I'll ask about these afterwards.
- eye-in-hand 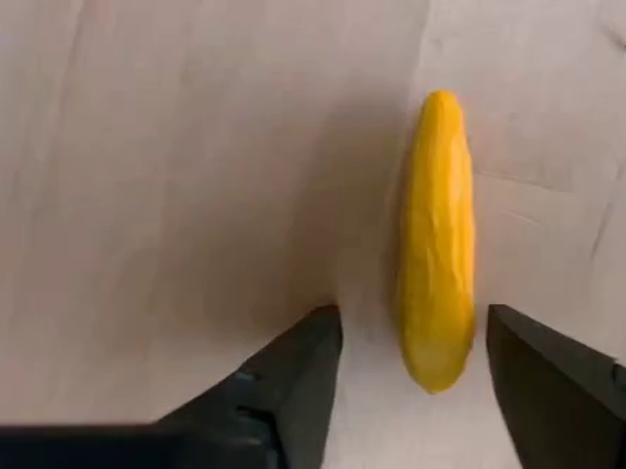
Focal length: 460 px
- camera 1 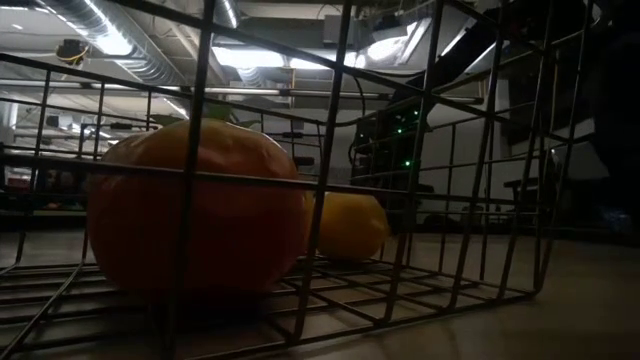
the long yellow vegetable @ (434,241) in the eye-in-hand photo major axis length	6.2 centimeters
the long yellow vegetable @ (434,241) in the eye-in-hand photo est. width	1.5 centimeters
